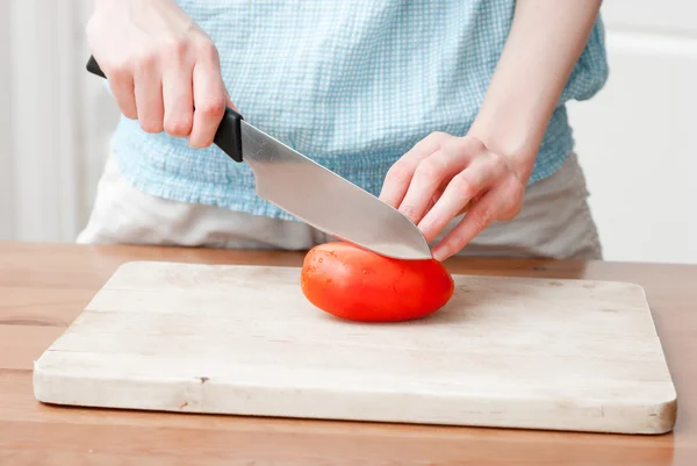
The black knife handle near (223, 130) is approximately 2.3 centimetres in width.
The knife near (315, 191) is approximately 3.7 centimetres in width.
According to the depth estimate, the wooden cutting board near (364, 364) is 85.3 centimetres from the camera.
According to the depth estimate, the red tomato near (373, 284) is 90.8 centimetres from the camera.
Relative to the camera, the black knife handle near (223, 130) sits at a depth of 95.1 centimetres.
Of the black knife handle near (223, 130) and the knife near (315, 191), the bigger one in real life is the knife.
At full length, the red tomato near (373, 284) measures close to 9.4 centimetres.
